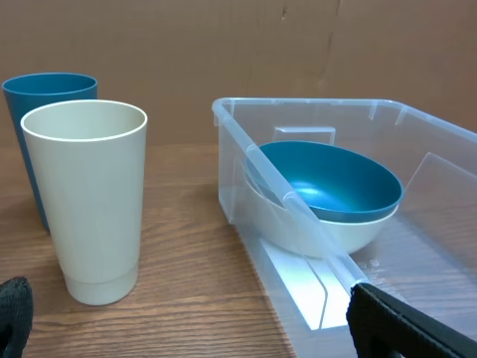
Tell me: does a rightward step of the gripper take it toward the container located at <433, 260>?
Yes
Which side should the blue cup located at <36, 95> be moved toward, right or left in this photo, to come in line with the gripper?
Right
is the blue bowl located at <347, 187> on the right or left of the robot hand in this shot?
Right
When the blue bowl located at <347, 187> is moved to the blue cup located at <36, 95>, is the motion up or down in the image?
Up
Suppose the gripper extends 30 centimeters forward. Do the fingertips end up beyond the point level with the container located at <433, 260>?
Yes
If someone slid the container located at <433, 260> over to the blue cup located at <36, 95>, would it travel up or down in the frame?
Up
